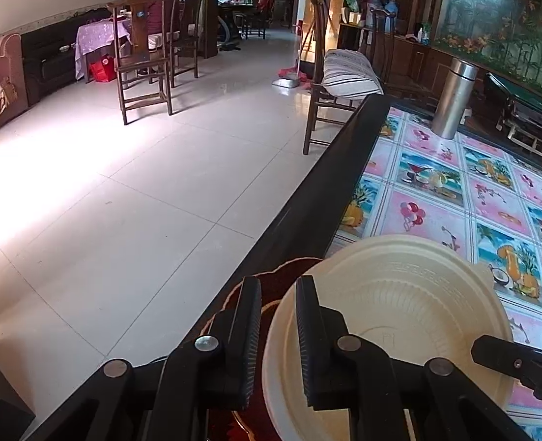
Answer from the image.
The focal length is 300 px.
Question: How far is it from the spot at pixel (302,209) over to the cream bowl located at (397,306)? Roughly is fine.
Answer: Approx. 21 cm

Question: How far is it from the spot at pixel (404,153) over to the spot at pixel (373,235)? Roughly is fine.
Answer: Approx. 25 cm

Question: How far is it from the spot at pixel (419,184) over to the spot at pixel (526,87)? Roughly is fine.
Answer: Approx. 344 cm

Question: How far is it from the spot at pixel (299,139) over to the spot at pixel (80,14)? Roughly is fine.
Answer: Approx. 401 cm

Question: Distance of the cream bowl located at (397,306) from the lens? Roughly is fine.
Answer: Approx. 18 cm

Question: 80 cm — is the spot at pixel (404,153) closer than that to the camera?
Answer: Yes

